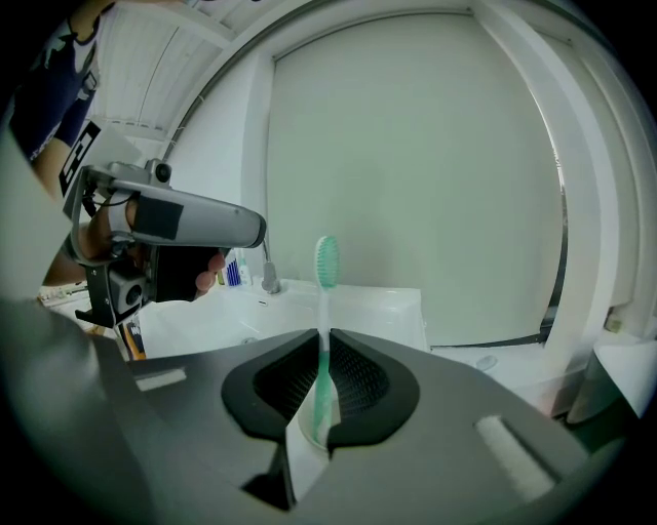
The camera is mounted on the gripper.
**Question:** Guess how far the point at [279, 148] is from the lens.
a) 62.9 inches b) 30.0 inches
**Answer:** b

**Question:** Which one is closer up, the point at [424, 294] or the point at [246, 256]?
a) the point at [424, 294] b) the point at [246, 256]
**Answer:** a

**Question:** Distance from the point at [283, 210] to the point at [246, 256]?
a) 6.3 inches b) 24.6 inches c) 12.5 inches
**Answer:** c

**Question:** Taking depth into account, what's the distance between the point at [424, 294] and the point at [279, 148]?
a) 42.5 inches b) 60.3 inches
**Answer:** a

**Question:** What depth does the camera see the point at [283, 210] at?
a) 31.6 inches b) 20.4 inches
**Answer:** a

